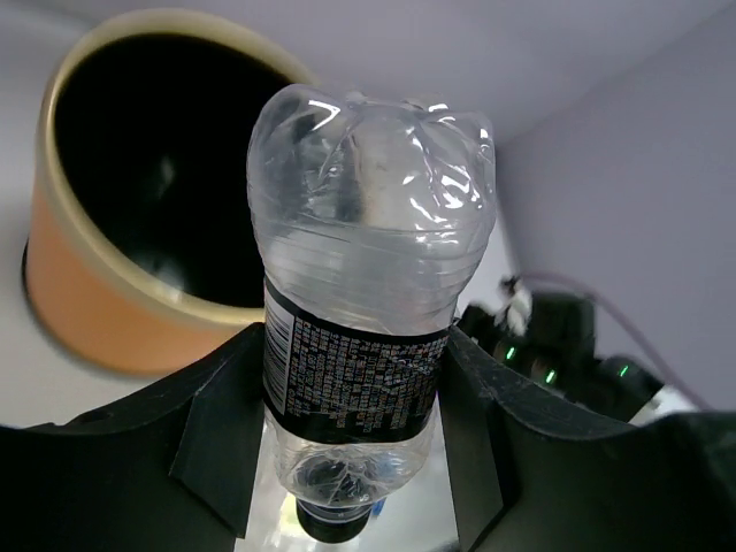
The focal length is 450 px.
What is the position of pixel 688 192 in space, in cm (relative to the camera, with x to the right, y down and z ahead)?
(52.8, -15.0, 74.2)

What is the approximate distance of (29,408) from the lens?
408 mm

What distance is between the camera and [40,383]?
419 millimetres

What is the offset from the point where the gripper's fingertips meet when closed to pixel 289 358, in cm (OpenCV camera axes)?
(-1.5, 0.3, -3.5)

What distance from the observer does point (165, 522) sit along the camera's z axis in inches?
2.88

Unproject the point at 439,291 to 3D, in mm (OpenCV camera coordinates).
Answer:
(16, 2, 107)

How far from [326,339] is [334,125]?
5.2 cm

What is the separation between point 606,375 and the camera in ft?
1.569

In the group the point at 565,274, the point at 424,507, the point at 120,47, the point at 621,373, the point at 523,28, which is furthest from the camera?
the point at 565,274

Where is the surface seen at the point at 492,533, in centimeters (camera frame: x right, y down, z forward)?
(2.2, 4.6, 8.1)

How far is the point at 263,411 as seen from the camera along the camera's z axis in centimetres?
13.1

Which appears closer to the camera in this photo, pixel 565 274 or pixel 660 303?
pixel 660 303

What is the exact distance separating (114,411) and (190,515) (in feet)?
0.077

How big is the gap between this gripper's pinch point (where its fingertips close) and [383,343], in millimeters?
42

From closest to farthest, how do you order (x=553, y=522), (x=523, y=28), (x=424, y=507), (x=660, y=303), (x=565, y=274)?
1. (x=553, y=522)
2. (x=424, y=507)
3. (x=523, y=28)
4. (x=660, y=303)
5. (x=565, y=274)

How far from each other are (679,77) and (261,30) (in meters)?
0.688

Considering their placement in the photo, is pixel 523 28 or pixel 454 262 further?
pixel 523 28

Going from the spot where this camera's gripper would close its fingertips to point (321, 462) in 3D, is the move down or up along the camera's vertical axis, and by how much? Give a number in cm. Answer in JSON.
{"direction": "down", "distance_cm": 3.3}

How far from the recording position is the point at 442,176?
0.104 m

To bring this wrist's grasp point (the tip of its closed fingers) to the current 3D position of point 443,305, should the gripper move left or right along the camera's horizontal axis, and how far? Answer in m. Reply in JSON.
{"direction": "right", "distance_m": 0.023}

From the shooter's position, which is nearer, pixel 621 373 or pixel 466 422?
pixel 466 422

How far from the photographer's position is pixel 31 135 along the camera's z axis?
1.544 ft

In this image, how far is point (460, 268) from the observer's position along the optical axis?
10.6cm

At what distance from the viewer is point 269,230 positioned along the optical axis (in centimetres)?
10.8

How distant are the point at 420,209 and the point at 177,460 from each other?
6.9 cm

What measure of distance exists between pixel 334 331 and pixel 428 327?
23mm

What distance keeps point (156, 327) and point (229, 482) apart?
24.0 cm
